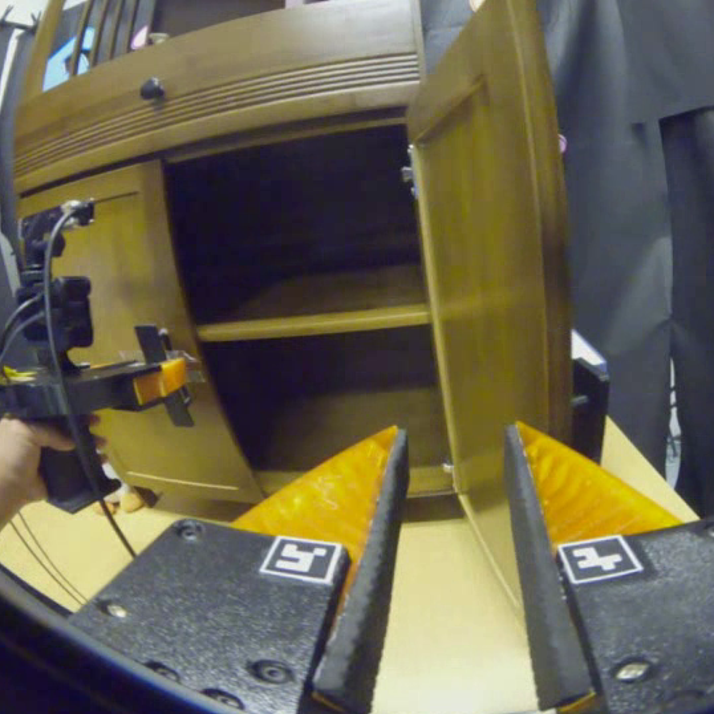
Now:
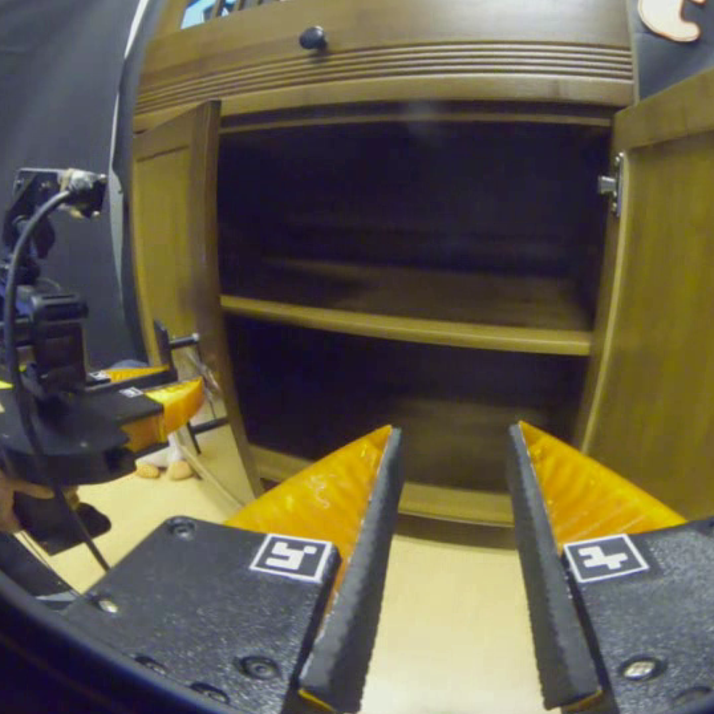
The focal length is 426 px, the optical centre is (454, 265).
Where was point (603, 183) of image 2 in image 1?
[405, 173]
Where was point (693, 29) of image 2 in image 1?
hidden
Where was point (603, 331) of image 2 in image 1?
[429, 300]
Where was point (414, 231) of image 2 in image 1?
[279, 244]
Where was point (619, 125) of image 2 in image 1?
[408, 121]
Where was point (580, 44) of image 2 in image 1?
[376, 56]
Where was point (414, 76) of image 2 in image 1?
[239, 109]
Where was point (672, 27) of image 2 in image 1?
hidden
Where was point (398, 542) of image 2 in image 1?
hidden
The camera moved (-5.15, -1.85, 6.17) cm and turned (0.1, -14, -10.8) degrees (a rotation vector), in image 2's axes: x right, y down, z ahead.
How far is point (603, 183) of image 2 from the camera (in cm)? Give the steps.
Same point in image 1: (405, 173)
Lens distortion: too large to triangulate
Depth ≈ 32.7 cm
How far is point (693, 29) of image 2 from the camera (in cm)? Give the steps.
Same point in image 1: hidden, so can't triangulate
Depth ≈ 80.3 cm
